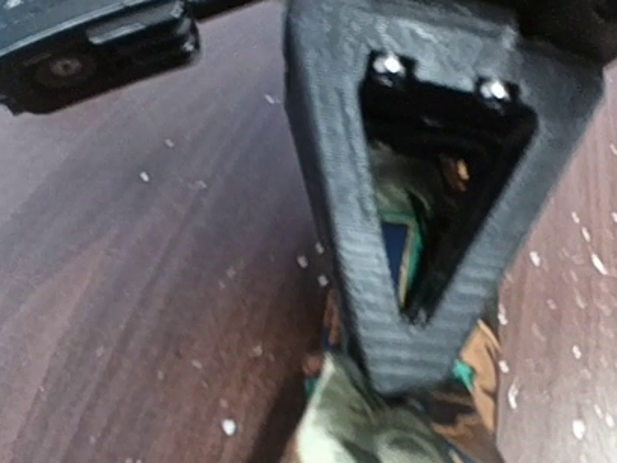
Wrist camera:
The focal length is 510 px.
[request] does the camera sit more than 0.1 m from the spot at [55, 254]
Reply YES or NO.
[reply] YES.
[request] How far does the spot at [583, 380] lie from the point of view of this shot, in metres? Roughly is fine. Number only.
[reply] 0.11
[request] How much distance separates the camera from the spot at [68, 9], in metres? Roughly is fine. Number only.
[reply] 0.09
